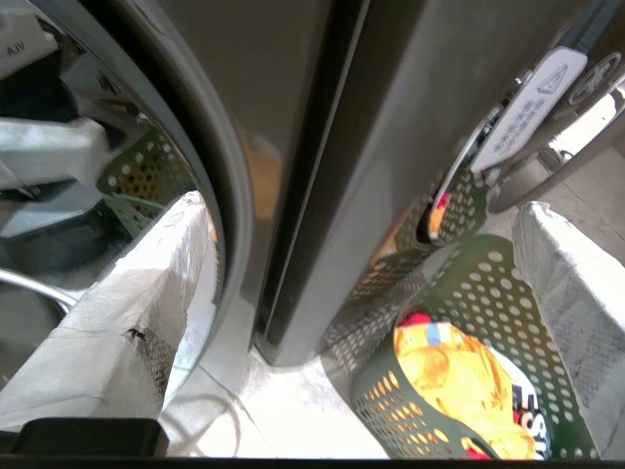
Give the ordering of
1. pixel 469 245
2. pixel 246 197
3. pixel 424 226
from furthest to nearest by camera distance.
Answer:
pixel 469 245
pixel 424 226
pixel 246 197

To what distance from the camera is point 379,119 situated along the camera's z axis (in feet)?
0.744

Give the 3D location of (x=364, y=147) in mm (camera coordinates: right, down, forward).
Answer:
(30, -50, 245)

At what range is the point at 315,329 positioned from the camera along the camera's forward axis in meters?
0.533

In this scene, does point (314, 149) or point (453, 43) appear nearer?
point (453, 43)

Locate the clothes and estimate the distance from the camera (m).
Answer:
(461, 384), 0.618 m

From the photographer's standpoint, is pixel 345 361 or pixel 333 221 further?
pixel 345 361

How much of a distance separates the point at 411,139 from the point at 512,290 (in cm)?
44.0

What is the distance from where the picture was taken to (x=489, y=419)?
0.634 metres

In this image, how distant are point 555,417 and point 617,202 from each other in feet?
2.277

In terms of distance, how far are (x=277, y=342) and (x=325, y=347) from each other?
0.123 metres

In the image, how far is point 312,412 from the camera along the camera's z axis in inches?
27.28

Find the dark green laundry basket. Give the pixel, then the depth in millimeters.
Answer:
(492, 281), 613 millimeters

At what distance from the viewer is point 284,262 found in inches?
15.60

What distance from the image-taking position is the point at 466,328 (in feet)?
2.309

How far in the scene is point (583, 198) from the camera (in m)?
1.058

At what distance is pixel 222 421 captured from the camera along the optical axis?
65.3cm

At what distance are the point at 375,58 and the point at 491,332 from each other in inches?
23.36

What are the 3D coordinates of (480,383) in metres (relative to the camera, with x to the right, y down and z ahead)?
(0.251, 0.223, 0.622)
